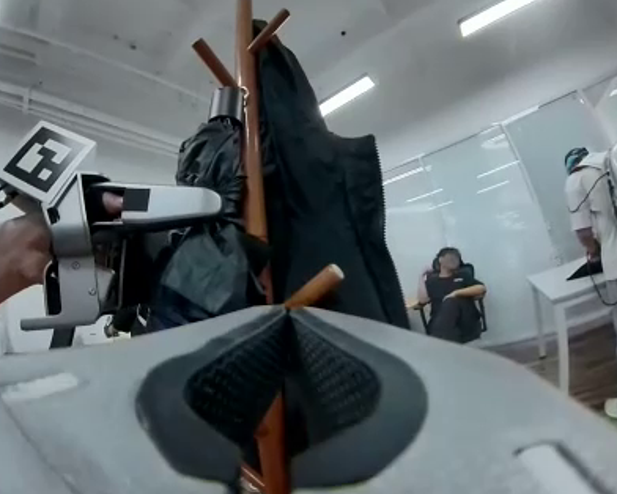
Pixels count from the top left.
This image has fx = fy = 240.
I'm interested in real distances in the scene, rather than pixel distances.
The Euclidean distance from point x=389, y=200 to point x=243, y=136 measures 3.34m.
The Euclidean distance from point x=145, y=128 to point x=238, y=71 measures 2.53m.
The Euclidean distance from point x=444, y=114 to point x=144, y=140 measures 3.84m.
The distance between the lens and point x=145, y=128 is 1.97m.
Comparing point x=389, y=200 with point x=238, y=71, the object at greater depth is point x=389, y=200.
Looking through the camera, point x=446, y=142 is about 2.76m away.
